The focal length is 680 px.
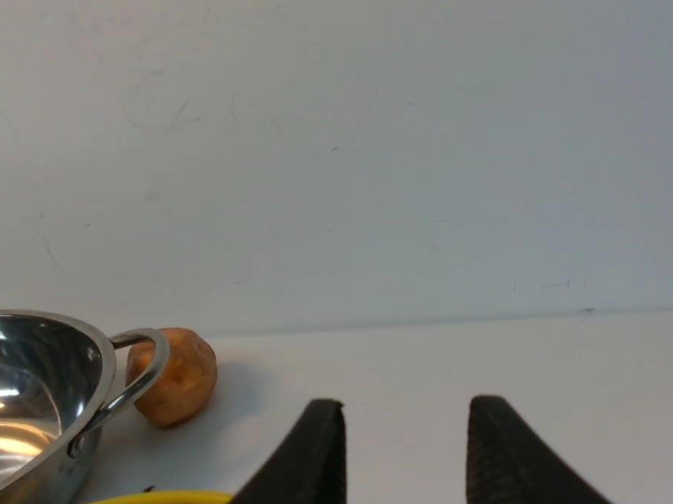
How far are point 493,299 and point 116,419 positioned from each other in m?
0.305

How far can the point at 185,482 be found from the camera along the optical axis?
0.404m

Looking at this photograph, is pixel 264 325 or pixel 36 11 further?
pixel 264 325

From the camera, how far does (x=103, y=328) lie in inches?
23.89

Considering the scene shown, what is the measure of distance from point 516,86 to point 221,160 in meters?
0.230

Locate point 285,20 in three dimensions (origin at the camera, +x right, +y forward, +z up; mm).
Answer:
(-36, 491, 163)

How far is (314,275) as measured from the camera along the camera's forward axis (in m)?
0.571

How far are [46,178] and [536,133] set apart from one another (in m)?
0.382

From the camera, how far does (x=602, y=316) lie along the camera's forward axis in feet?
1.801

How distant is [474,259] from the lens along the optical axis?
1.813 feet

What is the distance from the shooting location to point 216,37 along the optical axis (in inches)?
19.72

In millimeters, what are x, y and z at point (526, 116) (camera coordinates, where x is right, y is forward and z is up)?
(141, 503, 101)

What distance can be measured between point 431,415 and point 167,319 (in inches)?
10.42

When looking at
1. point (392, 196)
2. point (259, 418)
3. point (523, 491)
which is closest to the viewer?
point (523, 491)

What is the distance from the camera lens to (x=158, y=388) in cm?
43.1

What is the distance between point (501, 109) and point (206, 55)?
21.9 centimetres

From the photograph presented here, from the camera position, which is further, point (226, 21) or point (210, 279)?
point (210, 279)

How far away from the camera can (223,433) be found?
0.446 m

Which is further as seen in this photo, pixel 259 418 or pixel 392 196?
pixel 392 196

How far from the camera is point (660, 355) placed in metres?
0.487

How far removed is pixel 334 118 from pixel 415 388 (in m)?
0.209

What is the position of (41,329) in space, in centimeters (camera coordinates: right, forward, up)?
(-19.5, 46.9, -5.2)

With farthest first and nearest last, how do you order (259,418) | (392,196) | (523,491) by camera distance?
1. (392,196)
2. (259,418)
3. (523,491)
